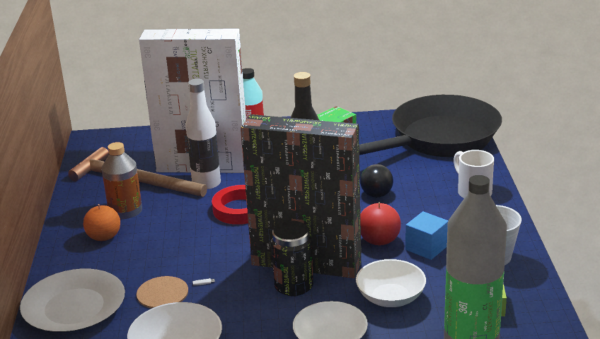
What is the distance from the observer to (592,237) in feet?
11.645

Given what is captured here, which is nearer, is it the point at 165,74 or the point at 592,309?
the point at 165,74

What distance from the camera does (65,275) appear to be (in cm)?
184.6

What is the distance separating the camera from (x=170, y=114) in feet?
6.954

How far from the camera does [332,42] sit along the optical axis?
5.157 meters

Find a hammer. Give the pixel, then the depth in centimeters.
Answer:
(143, 176), 213.8 centimeters

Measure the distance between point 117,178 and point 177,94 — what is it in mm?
226

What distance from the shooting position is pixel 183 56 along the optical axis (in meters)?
2.050

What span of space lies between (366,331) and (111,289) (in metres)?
0.461

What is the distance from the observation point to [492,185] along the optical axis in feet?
6.841

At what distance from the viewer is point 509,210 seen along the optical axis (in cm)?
185.1

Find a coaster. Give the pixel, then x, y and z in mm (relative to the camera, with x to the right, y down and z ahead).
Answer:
(162, 291), at (-243, 216, 1813)

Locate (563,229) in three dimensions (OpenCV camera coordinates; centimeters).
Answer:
(92.6, 21.2, 359.9)

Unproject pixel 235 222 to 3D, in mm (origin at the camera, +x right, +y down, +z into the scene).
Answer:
(-125, 103, 1998)

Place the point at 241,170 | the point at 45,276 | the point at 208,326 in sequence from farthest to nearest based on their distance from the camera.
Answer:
the point at 241,170 > the point at 45,276 > the point at 208,326

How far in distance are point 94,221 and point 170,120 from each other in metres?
0.303

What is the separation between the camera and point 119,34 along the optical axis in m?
5.383

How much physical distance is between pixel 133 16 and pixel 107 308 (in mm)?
4022

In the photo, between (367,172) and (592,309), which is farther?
(592,309)
